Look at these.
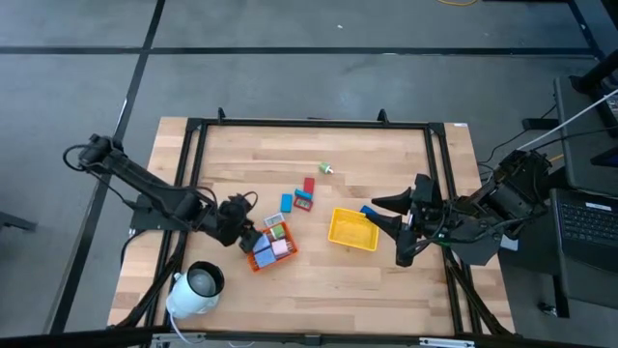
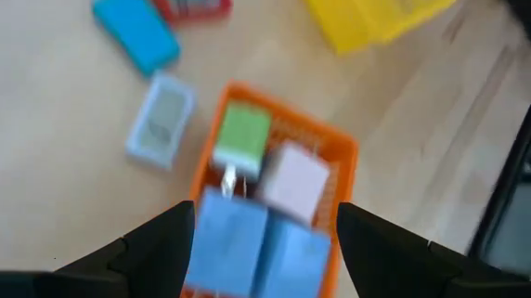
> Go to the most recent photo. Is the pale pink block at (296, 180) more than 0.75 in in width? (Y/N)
Y
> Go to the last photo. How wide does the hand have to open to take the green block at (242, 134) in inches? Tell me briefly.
Probably around 1.2 in.
